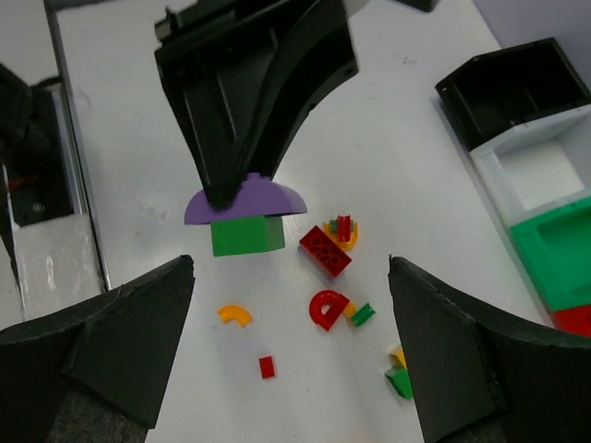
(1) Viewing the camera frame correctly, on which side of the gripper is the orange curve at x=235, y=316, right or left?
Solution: left
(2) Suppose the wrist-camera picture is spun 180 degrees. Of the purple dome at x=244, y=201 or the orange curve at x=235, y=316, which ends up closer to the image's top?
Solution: the orange curve
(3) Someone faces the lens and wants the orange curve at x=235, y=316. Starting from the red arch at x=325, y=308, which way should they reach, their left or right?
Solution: right
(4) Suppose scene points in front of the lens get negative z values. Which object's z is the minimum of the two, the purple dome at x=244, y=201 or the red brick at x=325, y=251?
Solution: the red brick
